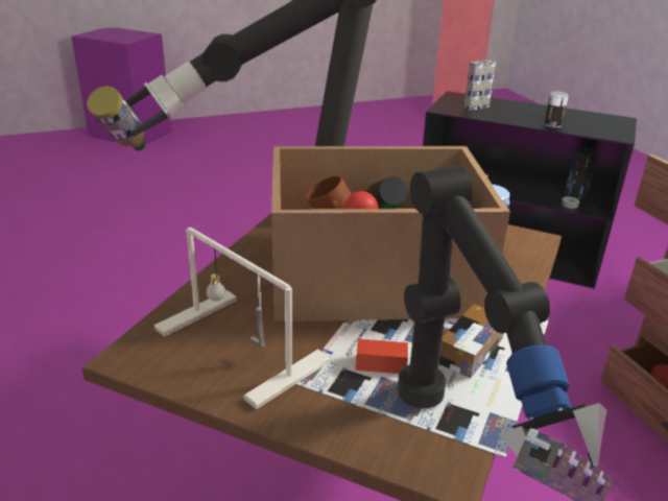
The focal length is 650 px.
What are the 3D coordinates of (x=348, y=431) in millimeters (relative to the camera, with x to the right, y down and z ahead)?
(21, 265, 946)

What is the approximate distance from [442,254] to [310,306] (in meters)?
0.356

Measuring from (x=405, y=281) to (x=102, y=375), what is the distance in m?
0.530

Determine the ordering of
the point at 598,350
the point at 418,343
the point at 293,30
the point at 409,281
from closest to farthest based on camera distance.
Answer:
the point at 418,343 → the point at 409,281 → the point at 293,30 → the point at 598,350

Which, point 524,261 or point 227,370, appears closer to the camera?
point 227,370

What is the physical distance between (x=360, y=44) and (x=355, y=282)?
49.1 centimetres

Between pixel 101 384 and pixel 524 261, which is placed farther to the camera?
pixel 524 261

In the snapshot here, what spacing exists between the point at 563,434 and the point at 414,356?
45.94 inches

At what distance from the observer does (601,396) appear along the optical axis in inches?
81.20

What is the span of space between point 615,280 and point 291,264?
1.988 metres

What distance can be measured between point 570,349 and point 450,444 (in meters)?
1.492

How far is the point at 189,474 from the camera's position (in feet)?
5.742

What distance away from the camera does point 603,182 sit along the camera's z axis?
2.711m

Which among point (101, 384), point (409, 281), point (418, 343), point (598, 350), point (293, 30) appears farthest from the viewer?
point (598, 350)

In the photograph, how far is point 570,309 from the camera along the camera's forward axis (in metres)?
2.477

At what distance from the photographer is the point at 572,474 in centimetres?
67.5

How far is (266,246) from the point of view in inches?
55.40

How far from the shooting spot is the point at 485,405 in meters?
0.999

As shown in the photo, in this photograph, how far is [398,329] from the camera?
45.71 inches

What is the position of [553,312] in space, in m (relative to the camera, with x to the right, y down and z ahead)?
(0.834, 0.236, 2.455)

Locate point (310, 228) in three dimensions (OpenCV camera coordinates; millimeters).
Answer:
(-39, -37, 1079)

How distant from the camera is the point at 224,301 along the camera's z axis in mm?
1202
